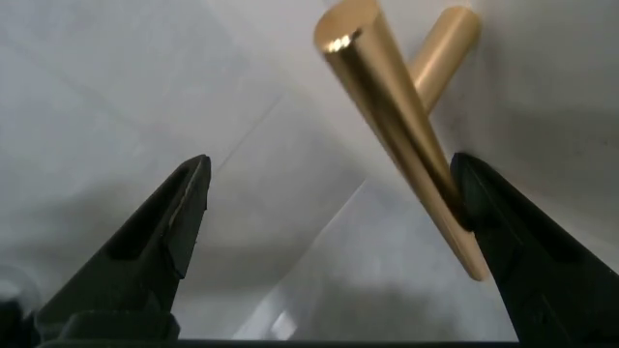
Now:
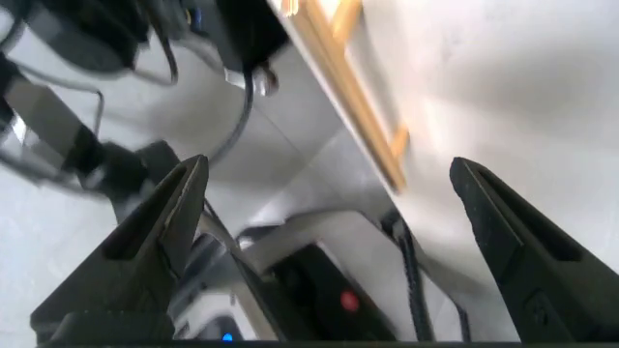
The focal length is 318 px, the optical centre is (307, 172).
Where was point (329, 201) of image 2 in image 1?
[333, 300]
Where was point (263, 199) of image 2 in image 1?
[261, 295]
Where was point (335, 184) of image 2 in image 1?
[339, 279]
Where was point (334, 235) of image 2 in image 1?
out of view
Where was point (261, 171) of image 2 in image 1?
[256, 268]
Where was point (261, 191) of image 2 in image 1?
[258, 288]
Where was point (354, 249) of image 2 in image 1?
out of view
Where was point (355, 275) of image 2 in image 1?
out of view
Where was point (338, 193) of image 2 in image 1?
[343, 291]
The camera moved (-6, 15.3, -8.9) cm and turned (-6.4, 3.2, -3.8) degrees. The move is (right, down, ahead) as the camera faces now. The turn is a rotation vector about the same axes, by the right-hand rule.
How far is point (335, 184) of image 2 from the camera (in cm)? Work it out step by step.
Same point in image 1: (339, 279)
Lens distortion: small
With the camera's turn undone = (339, 279) rotated by (6.4, -3.2, 3.8) degrees = (315, 242)
Disparity in y = 242 - 184 = 58 px
Pixels from centre = 242 - 172 = 70 px
Depth = (focal length · move down - pixels from centre · move ahead) / disparity = (318 · 15.3 - 70 · (-8.9)) / 58 = (4865.4 - (-623)) / 58 = 5488.4 / 58 = 94.6 cm
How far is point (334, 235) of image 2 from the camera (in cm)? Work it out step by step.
Same point in image 1: out of view, so can't triangulate
Estimated depth ≈ 58.3 cm
